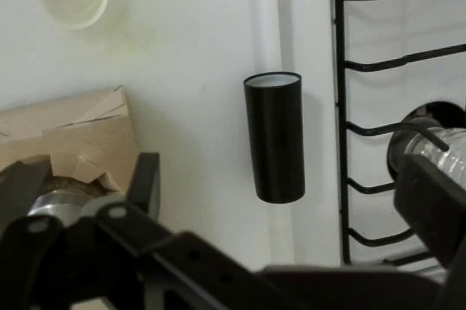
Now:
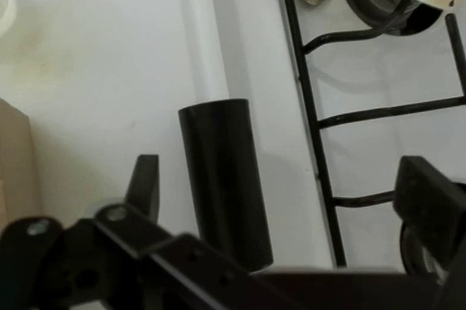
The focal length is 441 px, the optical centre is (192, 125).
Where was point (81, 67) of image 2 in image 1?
[162, 41]
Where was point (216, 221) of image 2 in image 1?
[269, 168]
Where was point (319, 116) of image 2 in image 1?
[346, 54]
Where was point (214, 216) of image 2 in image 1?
[268, 165]
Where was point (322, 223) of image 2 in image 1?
[335, 141]
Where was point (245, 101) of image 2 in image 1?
[300, 81]
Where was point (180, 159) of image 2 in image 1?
[239, 113]
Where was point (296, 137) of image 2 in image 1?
[325, 74]
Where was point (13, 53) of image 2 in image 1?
[105, 31]
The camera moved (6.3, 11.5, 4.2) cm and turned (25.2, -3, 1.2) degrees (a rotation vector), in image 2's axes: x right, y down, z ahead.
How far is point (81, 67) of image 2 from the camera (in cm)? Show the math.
In image 1: (162, 41)
Lens distortion: small
Corrected for the turn = (162, 41) rotated by (-25.2, 3, -1.2) degrees = (186, 239)
Parallax in y = 239 - 67 = 172 px
Pixels from centre = 239 - 125 = 114 px
Depth = (focal length * move down - pixels from centre * move ahead) / parallax = (441 * 11.5 - 114 * 4.2) / 172 = (5071.5 - 478.8) / 172 = 4592.7 / 172 = 26.7 cm
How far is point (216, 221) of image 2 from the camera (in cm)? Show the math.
In image 1: (269, 168)
Lens distortion: small
Corrected for the turn = (269, 168) rotated by (-25.2, 3, -1.2) degrees = (311, 387)
Parallax in y = 387 - 221 = 166 px
Pixels from centre = 387 - 125 = 262 px
Depth = (focal length * move down - pixels from centre * move ahead) / parallax = (441 * 11.5 - 262 * 4.2) / 166 = (5071.5 - 1100.4) / 166 = 3971.1 / 166 = 23.9 cm
